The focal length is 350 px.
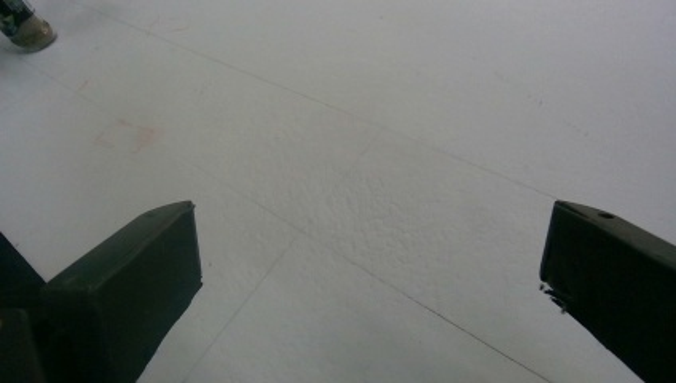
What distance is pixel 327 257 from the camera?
0.195 metres

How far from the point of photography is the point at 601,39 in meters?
0.266

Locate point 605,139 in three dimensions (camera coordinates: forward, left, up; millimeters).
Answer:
(215, -168, 32)

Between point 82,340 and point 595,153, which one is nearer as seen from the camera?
point 82,340

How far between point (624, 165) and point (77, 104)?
0.409m

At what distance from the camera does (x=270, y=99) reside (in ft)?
0.889

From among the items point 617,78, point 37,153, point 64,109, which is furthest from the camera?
point 64,109

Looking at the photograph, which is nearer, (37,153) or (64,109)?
(37,153)

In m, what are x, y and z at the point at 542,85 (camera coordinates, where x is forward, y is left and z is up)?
(0.246, -0.147, 0.076)

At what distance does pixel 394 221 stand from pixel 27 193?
0.260m

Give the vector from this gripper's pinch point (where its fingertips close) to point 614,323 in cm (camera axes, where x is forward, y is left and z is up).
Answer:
(-4.0, -5.0, -2.1)

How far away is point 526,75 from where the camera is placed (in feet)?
0.831

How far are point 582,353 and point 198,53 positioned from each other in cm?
35.0

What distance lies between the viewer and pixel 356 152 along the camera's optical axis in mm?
233

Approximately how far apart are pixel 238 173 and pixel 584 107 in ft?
0.778

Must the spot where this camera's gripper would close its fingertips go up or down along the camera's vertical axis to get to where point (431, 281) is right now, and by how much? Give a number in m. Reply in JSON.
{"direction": "down", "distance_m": 0.041}

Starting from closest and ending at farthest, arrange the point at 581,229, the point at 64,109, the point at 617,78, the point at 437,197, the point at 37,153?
the point at 581,229, the point at 437,197, the point at 617,78, the point at 37,153, the point at 64,109

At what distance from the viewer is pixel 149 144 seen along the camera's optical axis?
0.852 ft

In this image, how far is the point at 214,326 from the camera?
0.182 m

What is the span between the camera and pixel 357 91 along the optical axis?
0.264 meters

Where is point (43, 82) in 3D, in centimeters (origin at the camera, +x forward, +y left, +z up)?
(32.0, 27.3, 10.1)

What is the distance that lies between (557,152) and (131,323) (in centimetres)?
23.6

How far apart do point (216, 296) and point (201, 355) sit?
1.17 inches

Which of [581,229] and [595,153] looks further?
[595,153]

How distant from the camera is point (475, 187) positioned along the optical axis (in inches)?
8.17

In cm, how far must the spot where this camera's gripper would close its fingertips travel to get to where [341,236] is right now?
9.1

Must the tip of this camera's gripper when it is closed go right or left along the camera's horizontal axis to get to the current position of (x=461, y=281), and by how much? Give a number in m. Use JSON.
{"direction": "right", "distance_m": 0.055}
